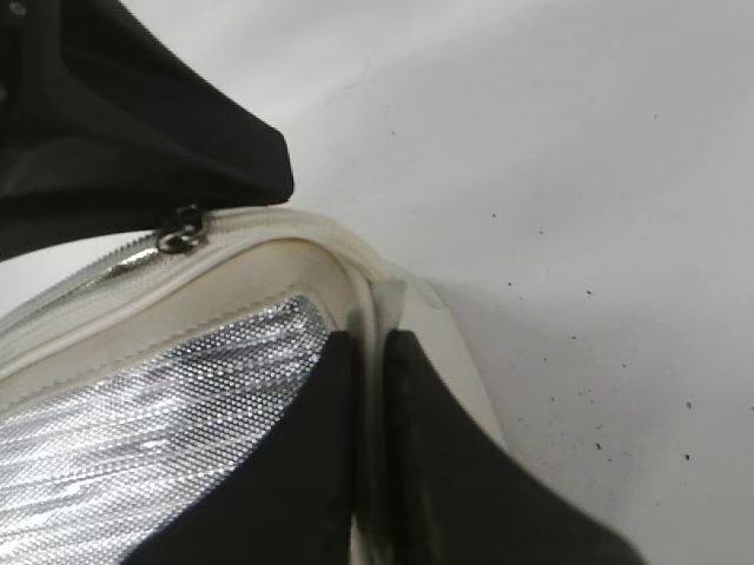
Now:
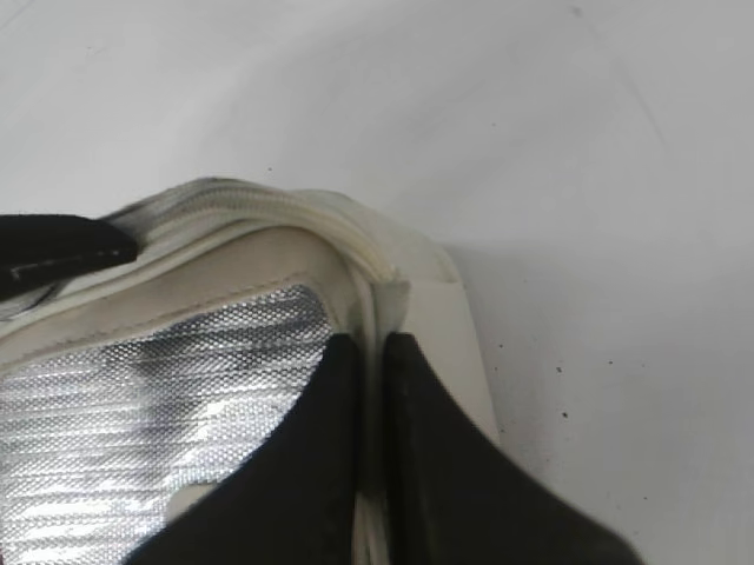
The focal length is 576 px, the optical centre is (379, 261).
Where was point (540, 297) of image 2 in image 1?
[677, 317]
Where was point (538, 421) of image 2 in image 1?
[649, 458]
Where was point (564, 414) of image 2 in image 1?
[681, 456]
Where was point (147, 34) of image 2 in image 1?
out of view
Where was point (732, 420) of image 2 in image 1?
out of view
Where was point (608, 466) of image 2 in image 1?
[722, 523]
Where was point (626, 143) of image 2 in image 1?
out of view
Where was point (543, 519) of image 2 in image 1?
on the gripper
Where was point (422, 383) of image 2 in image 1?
on the gripper
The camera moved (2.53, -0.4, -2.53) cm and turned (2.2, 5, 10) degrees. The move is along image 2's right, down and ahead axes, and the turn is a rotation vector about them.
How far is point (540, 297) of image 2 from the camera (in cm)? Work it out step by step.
Match in image 1: (677, 317)
Lens distortion: small
Corrected for the turn = (677, 317) rotated by (-2.2, -5, -10) degrees = (624, 290)
Parallax in x = 624 - 540 = 84 px
Pixels from centre = 624 - 379 = 245 px
Depth = (focal length × move right - pixels from centre × move ahead) / parallax = (576 × 2.53 - 245 × (-2.53)) / 84 = (1457.28 - (-619.85)) / 84 = 2077.13 / 84 = 24.7 cm
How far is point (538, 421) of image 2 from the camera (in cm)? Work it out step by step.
Match in image 1: (649, 458)
Lens distortion: small
Corrected for the turn = (649, 458) rotated by (-2.2, -5, -10) degrees = (624, 430)
Parallax in x = 624 - 538 = 86 px
Pixels from centre = 624 - 379 = 245 px
Depth = (focal length × move right - pixels from centre × move ahead) / parallax = (576 × 2.53 - 245 × (-2.53)) / 86 = (1457.28 - (-619.85)) / 86 = 2077.13 / 86 = 24.2 cm
